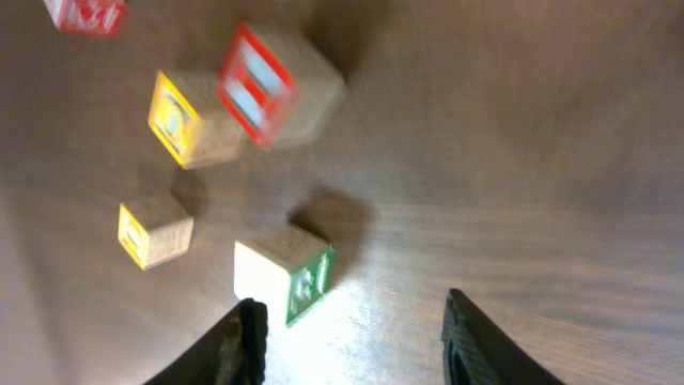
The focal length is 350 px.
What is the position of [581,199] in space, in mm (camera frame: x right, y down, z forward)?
(69, 2, 99)

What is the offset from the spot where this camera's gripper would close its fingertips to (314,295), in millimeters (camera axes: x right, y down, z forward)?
(-12, 13, 63)

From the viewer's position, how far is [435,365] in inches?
5.62

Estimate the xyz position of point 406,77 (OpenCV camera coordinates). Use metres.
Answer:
(0.022, -0.040, 0.121)

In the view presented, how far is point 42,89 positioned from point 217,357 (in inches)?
15.34

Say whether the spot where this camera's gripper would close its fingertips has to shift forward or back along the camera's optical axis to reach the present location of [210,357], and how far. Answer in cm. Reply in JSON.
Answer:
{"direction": "back", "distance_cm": 2.6}

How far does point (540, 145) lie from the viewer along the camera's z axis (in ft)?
0.335

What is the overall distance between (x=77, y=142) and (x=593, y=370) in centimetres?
38.8

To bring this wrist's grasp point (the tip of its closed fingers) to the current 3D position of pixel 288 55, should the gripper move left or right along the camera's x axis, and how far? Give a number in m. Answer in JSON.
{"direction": "left", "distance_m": 0.017}

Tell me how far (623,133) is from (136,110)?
10.21 inches

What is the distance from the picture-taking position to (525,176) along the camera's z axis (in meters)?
0.106

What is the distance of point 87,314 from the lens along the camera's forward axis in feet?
1.382

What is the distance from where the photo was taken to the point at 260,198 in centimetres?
18.1

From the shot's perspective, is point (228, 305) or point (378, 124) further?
point (228, 305)

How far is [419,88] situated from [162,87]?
0.365ft

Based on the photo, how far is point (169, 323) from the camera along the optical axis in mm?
285

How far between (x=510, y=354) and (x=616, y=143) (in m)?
0.065

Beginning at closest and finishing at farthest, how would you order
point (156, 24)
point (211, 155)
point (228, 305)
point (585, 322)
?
1. point (585, 322)
2. point (211, 155)
3. point (156, 24)
4. point (228, 305)

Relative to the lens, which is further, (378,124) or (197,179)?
(197,179)

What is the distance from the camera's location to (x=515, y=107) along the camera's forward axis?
0.103 m

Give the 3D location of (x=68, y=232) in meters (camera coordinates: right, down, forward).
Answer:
(-0.306, 0.044, 0.384)

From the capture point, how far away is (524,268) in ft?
0.372

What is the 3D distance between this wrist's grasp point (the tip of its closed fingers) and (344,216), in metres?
0.061

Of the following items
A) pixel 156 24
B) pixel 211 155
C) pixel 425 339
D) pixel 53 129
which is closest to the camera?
pixel 425 339

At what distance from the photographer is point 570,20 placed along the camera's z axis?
91 mm

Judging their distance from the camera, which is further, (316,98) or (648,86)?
(316,98)

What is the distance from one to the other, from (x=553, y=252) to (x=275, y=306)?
0.103 meters
